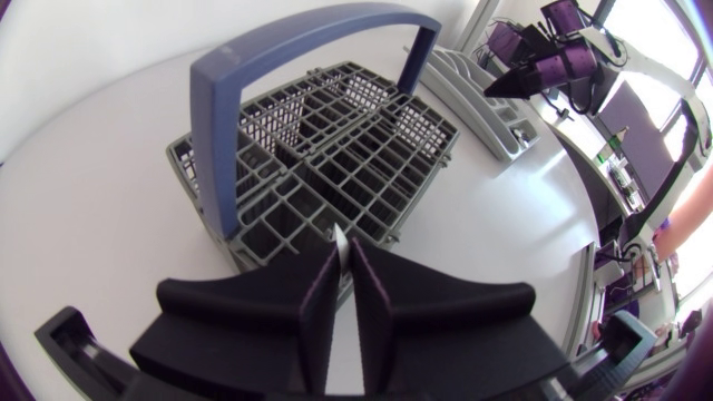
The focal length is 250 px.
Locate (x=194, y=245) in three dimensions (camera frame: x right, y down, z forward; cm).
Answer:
(-15.3, 6.4, 21.6)

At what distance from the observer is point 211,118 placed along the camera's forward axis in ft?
0.216

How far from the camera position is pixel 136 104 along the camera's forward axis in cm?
29.9

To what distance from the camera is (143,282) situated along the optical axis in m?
0.174

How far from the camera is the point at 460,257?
0.287 metres

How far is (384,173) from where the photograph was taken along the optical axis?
0.179 metres

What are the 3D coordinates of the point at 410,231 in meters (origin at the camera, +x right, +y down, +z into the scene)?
(0.078, 0.059, 0.293)

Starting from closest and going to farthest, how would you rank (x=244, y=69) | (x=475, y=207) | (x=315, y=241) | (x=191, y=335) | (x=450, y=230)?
1. (x=191, y=335)
2. (x=244, y=69)
3. (x=315, y=241)
4. (x=450, y=230)
5. (x=475, y=207)

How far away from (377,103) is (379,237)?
5.14 inches

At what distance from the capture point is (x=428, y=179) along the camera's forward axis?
0.598ft

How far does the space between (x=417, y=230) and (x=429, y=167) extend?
130mm

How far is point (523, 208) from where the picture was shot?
38.0 cm

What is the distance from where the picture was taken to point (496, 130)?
0.484 meters

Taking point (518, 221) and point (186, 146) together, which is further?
point (518, 221)

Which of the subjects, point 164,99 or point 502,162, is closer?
point 164,99

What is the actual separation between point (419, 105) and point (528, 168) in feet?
1.361

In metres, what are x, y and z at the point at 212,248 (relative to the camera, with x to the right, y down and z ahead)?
(-0.133, 0.067, 0.220)

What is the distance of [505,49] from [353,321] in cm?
144.6

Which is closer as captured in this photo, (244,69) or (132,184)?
(244,69)

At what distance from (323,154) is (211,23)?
0.486 metres

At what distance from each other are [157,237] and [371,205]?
22.3cm

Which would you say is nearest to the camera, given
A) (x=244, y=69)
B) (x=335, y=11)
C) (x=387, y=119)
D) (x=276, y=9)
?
(x=244, y=69)

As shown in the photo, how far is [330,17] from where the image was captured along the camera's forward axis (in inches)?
3.30
